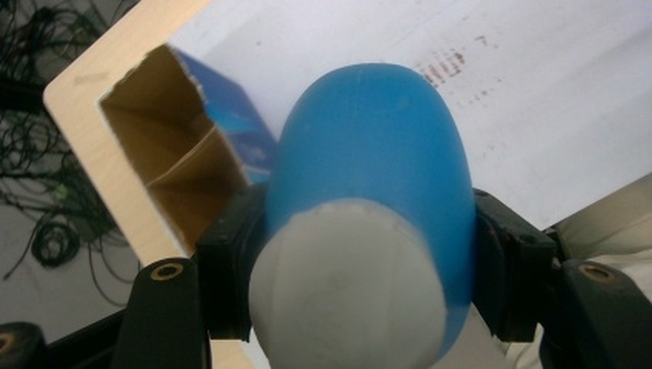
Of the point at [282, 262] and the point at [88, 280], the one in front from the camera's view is the point at [282, 262].
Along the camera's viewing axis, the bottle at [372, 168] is 0.072 m out.
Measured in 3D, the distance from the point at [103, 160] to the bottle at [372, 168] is 0.600 m.
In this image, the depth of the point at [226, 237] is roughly 0.072 m.
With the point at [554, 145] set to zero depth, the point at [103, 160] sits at 0.136 m.
